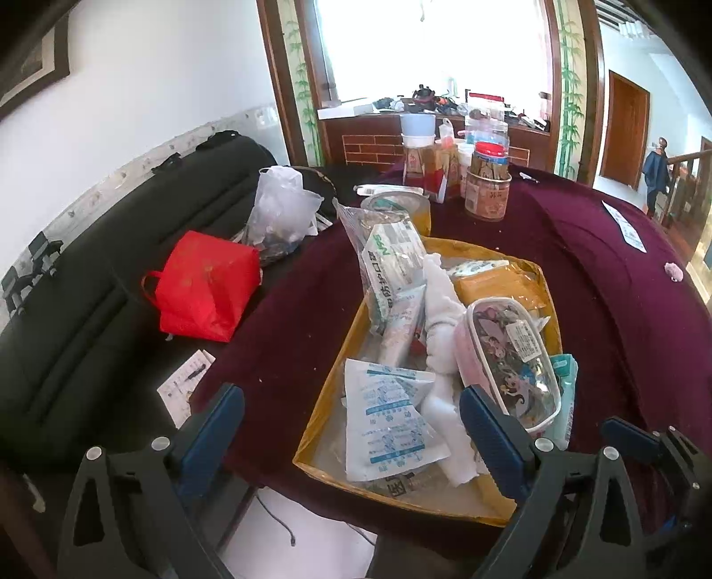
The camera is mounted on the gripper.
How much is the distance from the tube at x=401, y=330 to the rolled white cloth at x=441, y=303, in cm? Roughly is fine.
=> 4 cm
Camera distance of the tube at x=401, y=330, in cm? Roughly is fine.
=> 22 cm
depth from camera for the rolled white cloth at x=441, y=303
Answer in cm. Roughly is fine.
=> 22 cm
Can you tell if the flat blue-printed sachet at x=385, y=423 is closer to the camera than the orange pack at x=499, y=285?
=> yes
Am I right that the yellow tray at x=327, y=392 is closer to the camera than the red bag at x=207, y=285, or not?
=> yes
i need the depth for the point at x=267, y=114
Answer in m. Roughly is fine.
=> 1.40 m
